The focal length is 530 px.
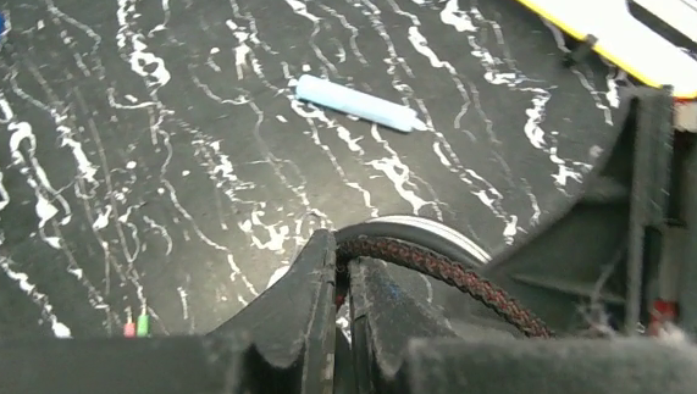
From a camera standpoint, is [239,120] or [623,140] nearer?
[623,140]

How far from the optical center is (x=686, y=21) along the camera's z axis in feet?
0.652

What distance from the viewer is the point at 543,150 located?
0.541 m

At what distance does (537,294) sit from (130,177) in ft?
1.246

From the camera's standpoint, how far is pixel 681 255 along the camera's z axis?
0.185 meters

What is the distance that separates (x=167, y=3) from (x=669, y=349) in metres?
0.561

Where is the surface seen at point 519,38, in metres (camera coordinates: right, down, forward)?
(0.186, -0.173, 0.566)

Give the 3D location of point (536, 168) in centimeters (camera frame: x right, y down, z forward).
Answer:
(19.1, -2.9, 53.5)

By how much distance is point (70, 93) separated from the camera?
1.585ft

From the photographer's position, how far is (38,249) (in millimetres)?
450

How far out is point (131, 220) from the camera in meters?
0.466

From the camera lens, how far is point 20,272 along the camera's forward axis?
44.4 cm

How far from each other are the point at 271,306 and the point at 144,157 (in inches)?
16.85

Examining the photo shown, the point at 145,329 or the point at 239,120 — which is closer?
the point at 145,329

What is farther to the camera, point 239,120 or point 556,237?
point 239,120

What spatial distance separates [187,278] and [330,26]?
0.285m

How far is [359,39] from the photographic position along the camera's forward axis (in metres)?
0.538
